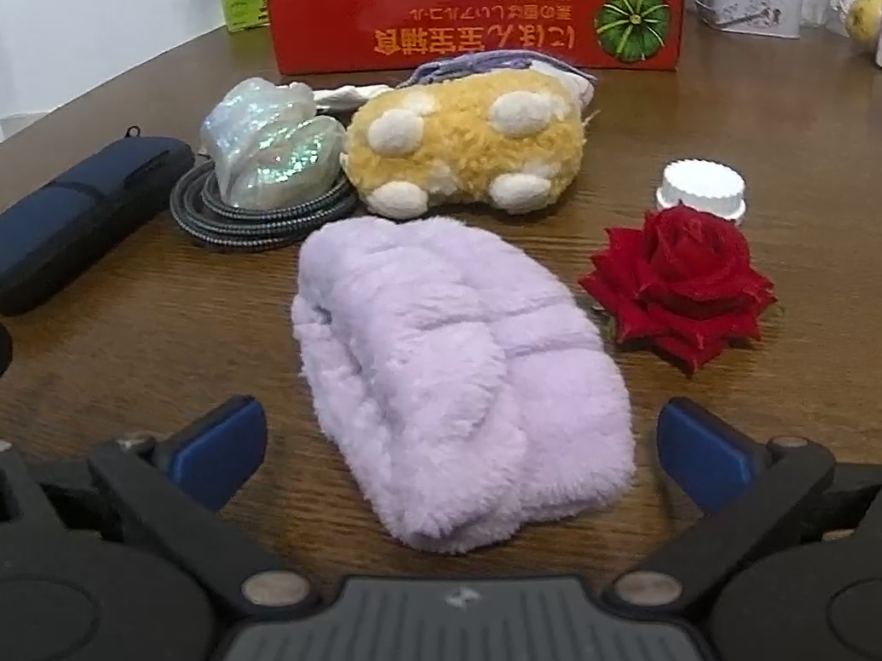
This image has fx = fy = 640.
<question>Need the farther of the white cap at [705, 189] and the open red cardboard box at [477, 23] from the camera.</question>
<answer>The open red cardboard box</answer>
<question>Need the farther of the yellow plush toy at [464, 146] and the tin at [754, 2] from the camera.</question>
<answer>The tin</answer>
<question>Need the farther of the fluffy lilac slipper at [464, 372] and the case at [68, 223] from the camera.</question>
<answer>The case</answer>
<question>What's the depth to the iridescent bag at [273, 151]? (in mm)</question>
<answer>253 mm</answer>
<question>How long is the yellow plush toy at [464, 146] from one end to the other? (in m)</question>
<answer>0.098 m</answer>
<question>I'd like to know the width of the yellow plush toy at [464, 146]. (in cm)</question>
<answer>5.3 cm</answer>
